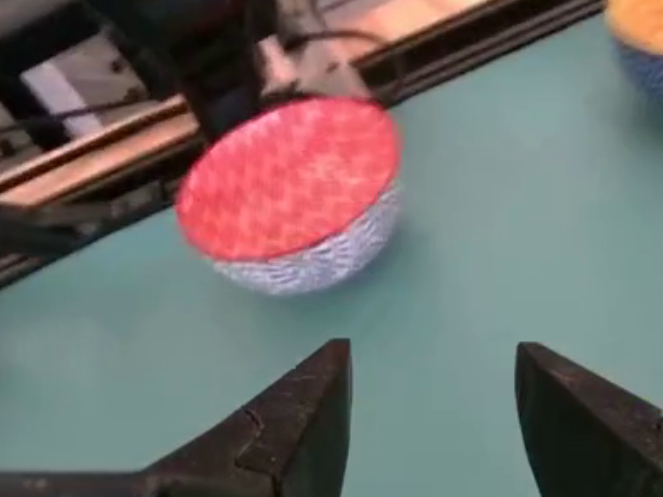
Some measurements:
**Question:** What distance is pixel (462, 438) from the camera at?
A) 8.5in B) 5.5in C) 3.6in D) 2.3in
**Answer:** A) 8.5in

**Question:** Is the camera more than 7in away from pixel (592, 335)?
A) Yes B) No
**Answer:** A) Yes

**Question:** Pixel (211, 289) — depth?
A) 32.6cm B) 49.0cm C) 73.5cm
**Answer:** A) 32.6cm

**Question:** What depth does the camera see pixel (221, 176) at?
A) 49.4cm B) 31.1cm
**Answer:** B) 31.1cm

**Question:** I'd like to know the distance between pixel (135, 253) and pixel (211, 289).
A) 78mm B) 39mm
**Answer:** A) 78mm

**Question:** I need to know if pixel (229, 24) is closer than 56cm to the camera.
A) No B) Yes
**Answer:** B) Yes

